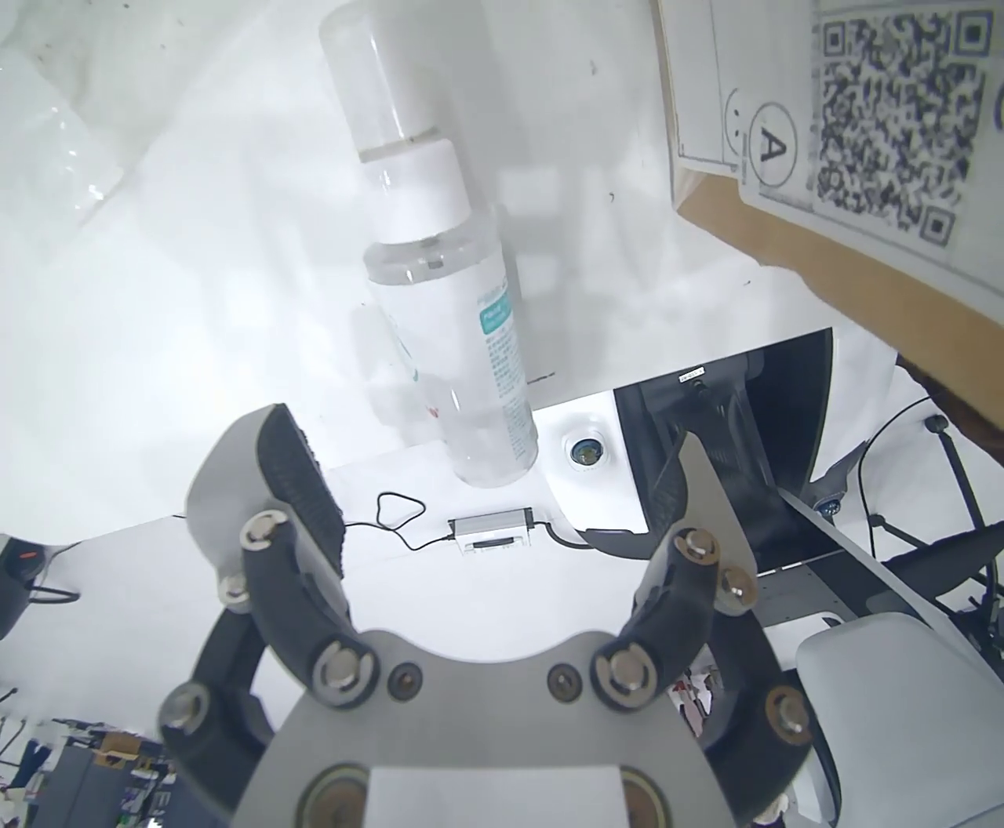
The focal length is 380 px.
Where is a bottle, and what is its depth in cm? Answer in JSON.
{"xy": [434, 263], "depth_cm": 9.5}
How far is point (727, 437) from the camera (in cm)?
64.9
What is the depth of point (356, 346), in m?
0.15
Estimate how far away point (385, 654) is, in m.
0.06
